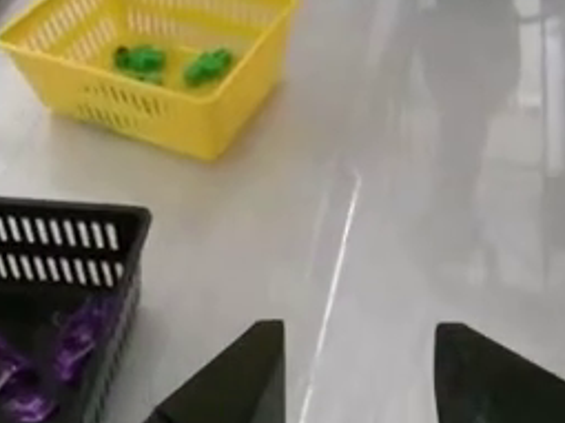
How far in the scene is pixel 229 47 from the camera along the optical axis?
468mm

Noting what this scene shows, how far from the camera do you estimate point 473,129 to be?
1.394 feet

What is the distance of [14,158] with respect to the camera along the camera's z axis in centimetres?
43.4

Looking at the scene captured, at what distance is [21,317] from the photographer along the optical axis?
1.138 ft

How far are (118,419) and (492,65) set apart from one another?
1.042ft

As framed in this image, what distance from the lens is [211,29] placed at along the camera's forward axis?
0.470 meters

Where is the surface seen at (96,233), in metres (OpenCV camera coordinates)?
(-0.085, 0.010, 0.332)

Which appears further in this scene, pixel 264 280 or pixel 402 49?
pixel 402 49

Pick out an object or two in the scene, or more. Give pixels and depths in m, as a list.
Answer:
- black basket (34, 375): 0.325 m
- yellow basket (171, 58): 0.481 m

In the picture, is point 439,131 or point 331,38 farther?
point 331,38

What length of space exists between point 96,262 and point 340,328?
11.9cm

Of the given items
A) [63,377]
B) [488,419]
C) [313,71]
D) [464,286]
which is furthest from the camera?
[313,71]

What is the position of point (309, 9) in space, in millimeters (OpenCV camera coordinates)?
(19, -145, 519)

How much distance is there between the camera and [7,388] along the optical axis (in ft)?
1.054

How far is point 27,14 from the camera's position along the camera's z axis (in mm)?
433

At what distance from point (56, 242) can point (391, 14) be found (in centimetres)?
29.5

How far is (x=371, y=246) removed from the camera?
14.54 inches

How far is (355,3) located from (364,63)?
71mm
